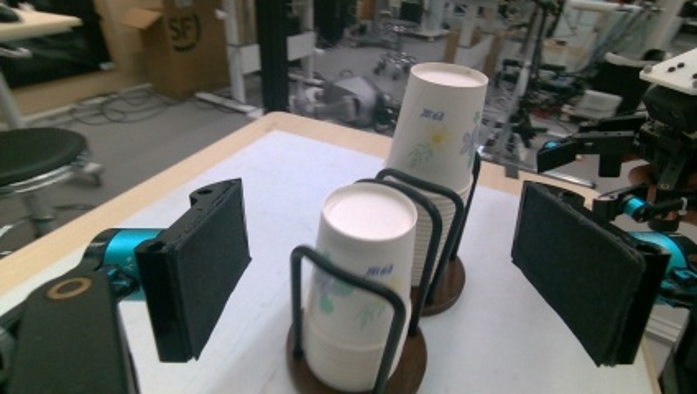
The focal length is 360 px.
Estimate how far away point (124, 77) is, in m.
2.34
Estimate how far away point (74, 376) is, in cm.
4.4
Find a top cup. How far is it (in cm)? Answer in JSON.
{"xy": [434, 142], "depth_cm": 24.4}
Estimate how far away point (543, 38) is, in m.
1.54
